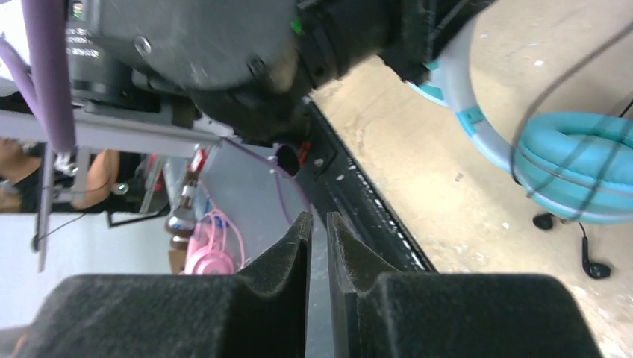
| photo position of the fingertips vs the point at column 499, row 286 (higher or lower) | higher |
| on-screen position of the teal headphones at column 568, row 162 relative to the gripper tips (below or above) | above |
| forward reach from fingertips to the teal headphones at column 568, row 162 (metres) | 0.04 |
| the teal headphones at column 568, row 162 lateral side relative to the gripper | right |
